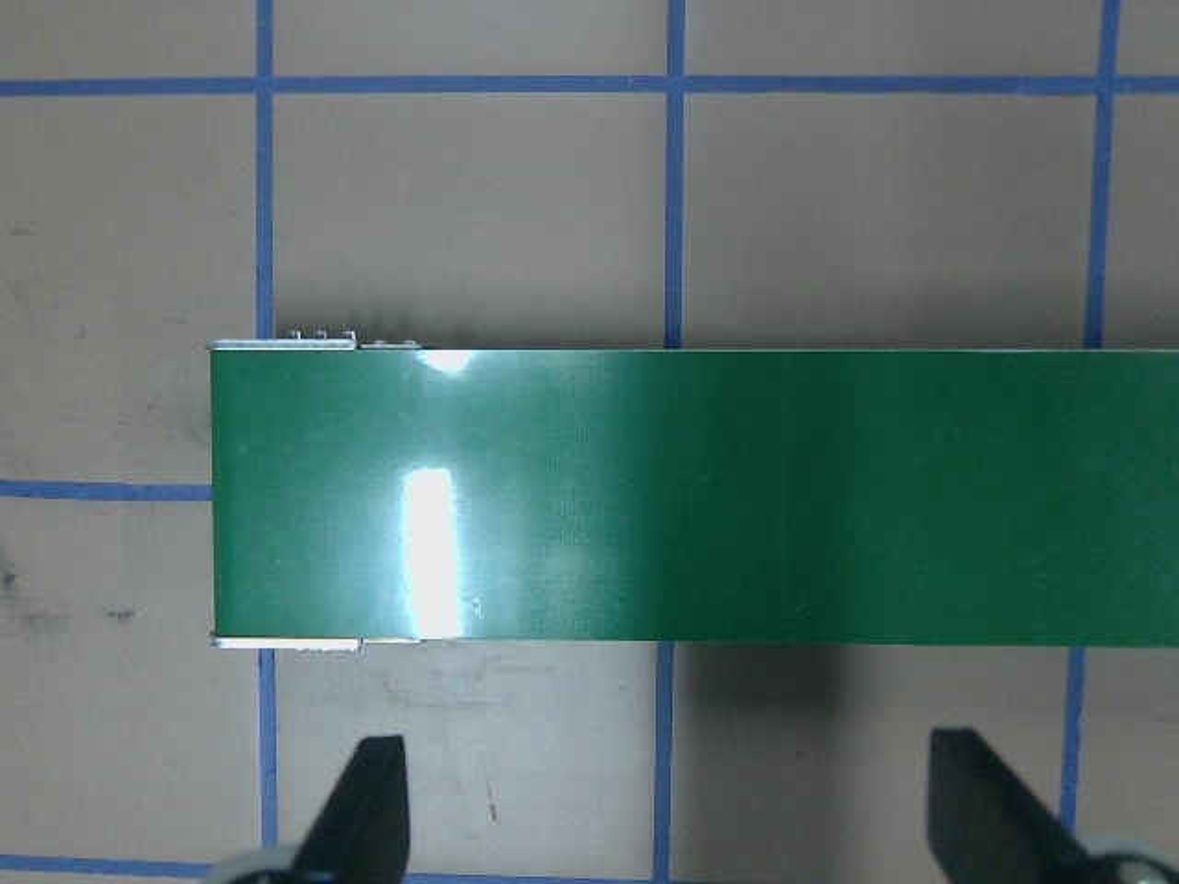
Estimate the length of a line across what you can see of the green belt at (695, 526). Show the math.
Physical span ≈ 14.7 cm
Endpoints: (695, 351), (695, 639)
Span in pixels = 639 - 351 = 288 px
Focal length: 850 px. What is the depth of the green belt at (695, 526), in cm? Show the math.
Distance from the camera = focal length · physical span / span in pixels = 850 · 14.7 / 288 = 43.4 cm
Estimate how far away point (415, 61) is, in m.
0.497
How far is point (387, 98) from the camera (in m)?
0.499
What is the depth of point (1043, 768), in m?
0.506
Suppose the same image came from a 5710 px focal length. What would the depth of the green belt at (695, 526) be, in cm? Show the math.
Distance from the camera = focal length · physical span / span in pixels = 5710 · 14.7 / 288 = 291.4 cm
